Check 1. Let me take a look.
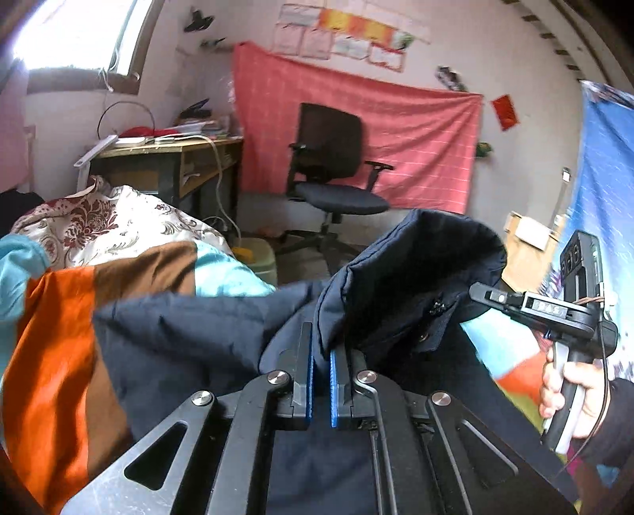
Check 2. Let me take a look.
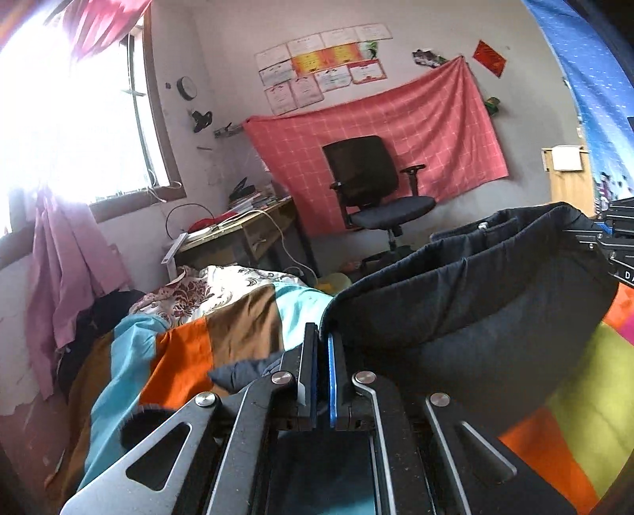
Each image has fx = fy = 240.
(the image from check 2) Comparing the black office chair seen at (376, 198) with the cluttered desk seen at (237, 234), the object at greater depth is the black office chair.
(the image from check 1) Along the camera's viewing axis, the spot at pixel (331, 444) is 0.127 metres out.
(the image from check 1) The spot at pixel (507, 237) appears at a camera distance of 1.175 metres.
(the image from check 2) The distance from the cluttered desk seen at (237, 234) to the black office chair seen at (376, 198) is 1.068 metres.
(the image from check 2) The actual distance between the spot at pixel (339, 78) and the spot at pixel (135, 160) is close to 1.463 metres.
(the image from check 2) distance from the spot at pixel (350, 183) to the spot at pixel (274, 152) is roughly 0.598 metres
